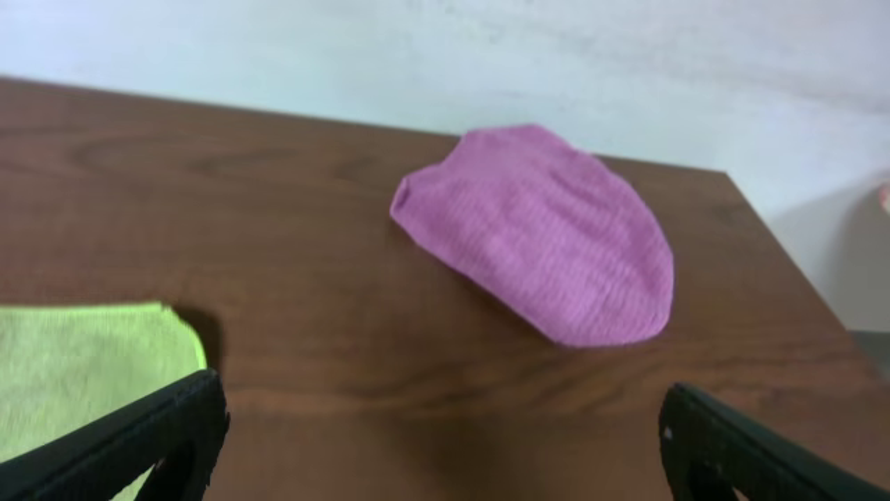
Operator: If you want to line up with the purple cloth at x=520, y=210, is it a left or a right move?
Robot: Right for the purple cloth at x=520, y=210.
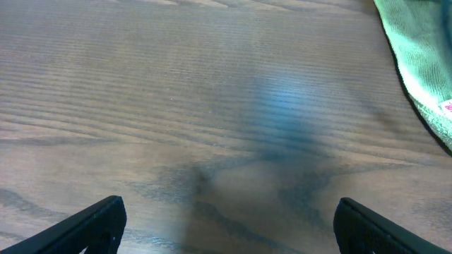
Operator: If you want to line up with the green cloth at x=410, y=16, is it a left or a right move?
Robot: Right for the green cloth at x=410, y=16.
